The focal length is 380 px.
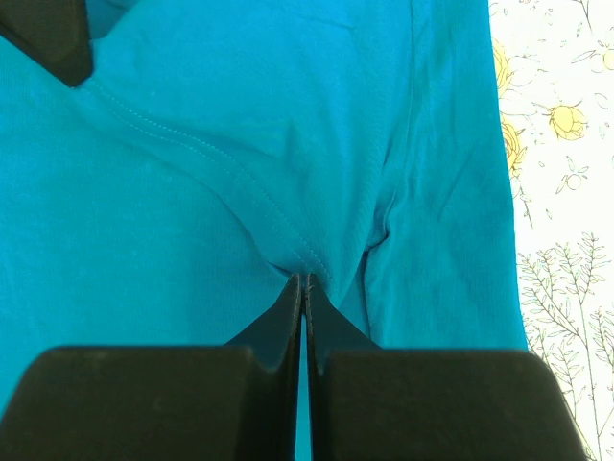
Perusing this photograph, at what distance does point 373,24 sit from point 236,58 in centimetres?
6.6

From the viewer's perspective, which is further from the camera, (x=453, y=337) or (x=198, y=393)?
(x=453, y=337)

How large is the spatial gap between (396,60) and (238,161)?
8.8 centimetres

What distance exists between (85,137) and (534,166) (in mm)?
222

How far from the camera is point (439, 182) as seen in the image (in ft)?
0.58

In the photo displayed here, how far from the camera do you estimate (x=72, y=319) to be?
0.602 ft

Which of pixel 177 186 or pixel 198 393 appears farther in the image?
pixel 177 186

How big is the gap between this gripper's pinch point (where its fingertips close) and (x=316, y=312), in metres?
0.05

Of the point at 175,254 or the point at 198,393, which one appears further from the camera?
the point at 175,254

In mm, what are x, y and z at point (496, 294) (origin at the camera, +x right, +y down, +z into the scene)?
(90, 28, 177)

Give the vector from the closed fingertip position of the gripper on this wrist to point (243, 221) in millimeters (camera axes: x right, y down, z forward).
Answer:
(-29, -26, 31)

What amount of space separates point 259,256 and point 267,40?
100mm

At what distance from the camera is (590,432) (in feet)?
0.61

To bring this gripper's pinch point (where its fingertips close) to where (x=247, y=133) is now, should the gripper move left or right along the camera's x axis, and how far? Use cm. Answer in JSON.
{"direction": "left", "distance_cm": 2.6}

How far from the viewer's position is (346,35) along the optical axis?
174mm

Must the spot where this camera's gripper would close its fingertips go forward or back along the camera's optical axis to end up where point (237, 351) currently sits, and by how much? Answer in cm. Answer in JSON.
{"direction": "back", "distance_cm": 11.3}

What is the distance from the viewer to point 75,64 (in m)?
0.15

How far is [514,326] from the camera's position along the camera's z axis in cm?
17.7

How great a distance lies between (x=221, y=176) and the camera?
177 millimetres

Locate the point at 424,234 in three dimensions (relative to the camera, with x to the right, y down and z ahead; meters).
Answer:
(0.055, 0.000, 0.178)

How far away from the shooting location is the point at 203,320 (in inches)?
7.24

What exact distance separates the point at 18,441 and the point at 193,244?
0.16 m

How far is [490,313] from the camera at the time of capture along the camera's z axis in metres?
0.18

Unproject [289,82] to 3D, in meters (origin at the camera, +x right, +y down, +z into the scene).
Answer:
(-0.008, -0.070, 0.172)

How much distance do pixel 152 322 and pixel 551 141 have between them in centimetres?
21.6
